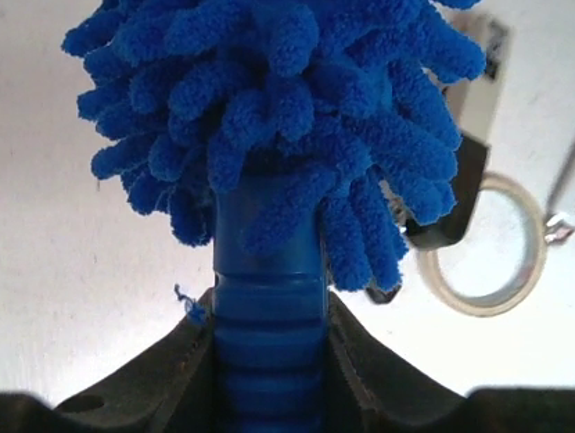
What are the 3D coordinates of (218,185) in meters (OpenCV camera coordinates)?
(-0.013, -0.006, 0.104)

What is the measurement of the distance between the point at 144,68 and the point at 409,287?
27.7cm

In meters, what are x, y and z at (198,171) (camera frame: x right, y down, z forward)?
(-0.018, -0.009, 0.112)

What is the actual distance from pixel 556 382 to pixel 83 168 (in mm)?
348

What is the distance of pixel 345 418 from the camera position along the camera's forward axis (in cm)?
8.2

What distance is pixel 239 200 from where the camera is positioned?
109mm

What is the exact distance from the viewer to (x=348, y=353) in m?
0.10

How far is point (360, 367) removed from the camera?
9.1cm

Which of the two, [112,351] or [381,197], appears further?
[112,351]

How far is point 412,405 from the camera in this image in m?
0.07

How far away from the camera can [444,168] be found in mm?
108

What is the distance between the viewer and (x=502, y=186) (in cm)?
36.5

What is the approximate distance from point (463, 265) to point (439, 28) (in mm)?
278

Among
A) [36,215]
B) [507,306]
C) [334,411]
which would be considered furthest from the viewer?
[507,306]

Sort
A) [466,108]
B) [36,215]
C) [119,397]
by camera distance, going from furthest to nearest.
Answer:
1. [466,108]
2. [36,215]
3. [119,397]

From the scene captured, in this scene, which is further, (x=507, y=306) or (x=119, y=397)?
(x=507, y=306)

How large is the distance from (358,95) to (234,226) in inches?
1.40

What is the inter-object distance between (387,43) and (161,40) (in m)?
0.04

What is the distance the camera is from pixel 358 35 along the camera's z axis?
99 mm

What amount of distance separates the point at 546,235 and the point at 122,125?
0.34m

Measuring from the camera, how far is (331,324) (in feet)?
0.38

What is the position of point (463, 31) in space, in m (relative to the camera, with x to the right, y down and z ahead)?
(0.114, -0.120, 0.359)

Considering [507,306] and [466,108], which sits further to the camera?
[507,306]
